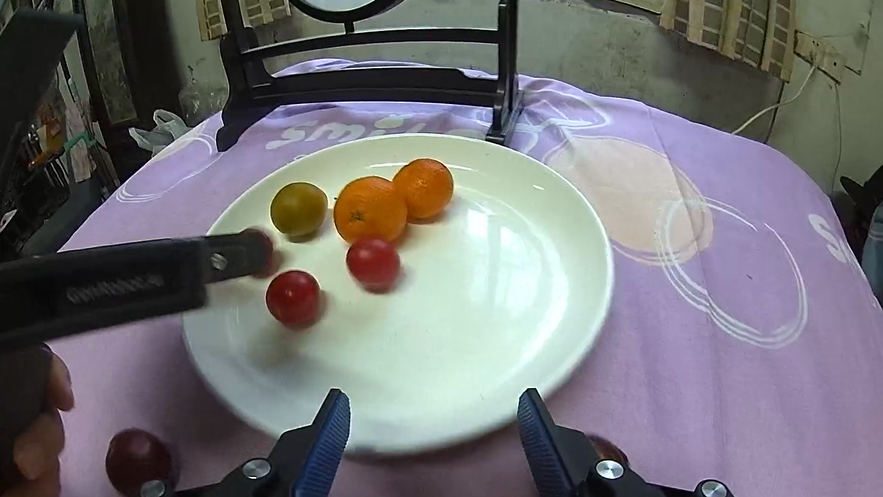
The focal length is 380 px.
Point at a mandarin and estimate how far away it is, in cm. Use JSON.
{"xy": [370, 207], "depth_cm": 21.5}
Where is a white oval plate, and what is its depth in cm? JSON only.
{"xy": [498, 303], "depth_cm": 20.9}
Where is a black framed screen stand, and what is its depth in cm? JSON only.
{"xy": [255, 92], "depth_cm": 40.6}
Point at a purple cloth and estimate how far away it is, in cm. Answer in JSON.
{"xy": [742, 361], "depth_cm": 16.8}
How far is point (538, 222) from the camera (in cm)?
24.3
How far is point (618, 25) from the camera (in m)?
0.642
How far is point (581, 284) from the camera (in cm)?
19.5
